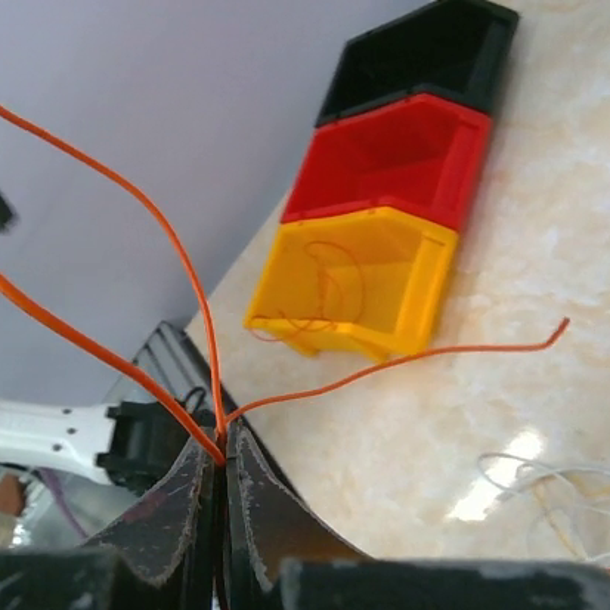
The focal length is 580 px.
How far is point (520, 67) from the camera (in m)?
0.56
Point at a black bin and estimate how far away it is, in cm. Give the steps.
Location: (443, 50)
Edge pixels: (338, 65), (507, 54)
Apparent size = sqrt((507 - 338)^2 + (65 - 54)^2) = 169 px
Physical size ≈ 18.1 cm
Distance = focal length * physical size / apparent size = 580 * 18.1 / 169 = 62.1 cm
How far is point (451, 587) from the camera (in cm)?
3.3
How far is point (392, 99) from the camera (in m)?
0.56
